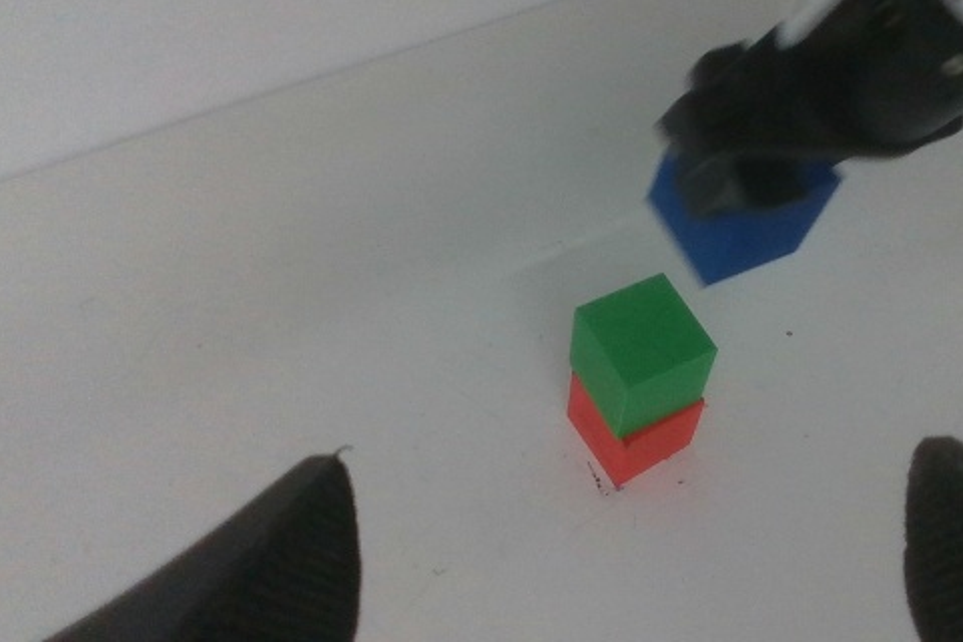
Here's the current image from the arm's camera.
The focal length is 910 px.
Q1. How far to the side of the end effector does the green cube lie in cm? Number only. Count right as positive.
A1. 1.6

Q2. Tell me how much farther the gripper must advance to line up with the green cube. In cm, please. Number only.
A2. 27.3

